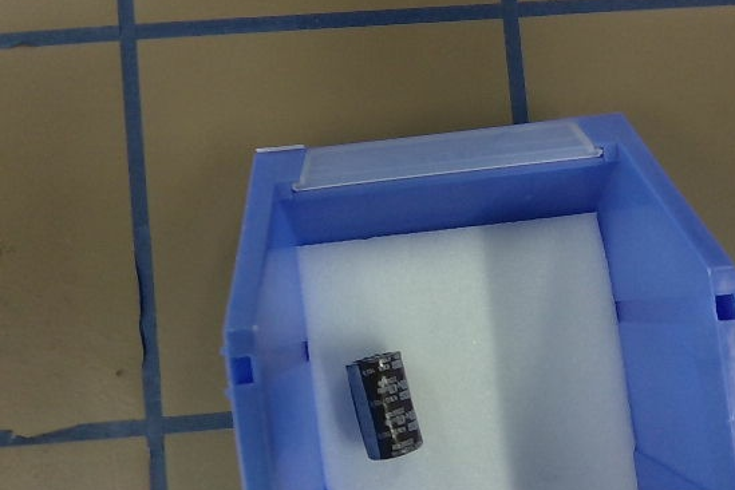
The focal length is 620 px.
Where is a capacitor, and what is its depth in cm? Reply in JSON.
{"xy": [391, 433], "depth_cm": 33.8}
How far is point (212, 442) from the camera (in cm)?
36.8
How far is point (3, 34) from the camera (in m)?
0.38
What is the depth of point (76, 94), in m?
0.38
